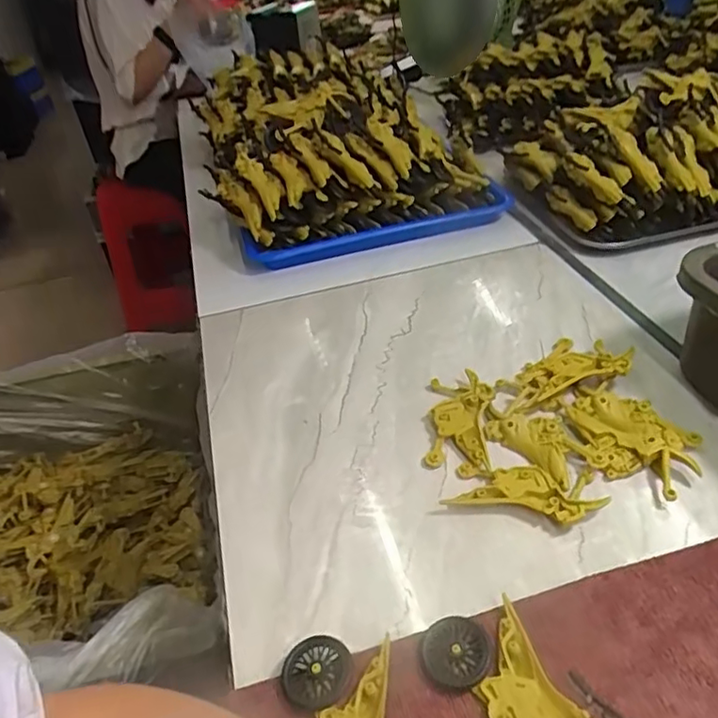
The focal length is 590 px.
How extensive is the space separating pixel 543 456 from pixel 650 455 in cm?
7.0

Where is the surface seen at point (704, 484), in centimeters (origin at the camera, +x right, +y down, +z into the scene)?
(23.3, 8.4, 40.0)

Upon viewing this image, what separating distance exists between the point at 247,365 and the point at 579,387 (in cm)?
29.1

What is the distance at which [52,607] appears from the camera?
0.700 m

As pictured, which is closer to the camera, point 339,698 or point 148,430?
point 339,698

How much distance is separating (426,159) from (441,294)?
0.162 m

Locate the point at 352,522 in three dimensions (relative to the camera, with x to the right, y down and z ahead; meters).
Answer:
(-0.004, 0.112, 0.405)

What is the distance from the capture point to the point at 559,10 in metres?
1.111

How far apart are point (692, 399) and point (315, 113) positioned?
1.614 feet

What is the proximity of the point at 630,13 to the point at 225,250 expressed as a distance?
2.837 ft

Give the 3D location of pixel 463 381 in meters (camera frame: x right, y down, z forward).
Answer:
(0.089, 0.019, 0.506)

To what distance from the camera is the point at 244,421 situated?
49.7cm

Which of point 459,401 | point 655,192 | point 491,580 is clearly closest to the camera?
point 491,580

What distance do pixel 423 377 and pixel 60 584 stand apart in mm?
496

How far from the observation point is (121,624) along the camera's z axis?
0.466 meters

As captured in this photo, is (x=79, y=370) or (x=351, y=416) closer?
(x=351, y=416)

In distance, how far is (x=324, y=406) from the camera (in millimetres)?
502

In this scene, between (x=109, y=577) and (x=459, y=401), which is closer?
(x=459, y=401)

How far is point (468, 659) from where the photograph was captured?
31.6cm

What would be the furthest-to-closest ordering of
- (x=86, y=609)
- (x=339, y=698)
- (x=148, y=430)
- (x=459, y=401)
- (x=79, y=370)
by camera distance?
(x=148, y=430) → (x=79, y=370) → (x=86, y=609) → (x=459, y=401) → (x=339, y=698)

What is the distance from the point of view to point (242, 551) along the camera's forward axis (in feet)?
1.304

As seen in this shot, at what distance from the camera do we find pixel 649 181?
58.5 cm

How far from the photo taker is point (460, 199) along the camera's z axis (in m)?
0.694
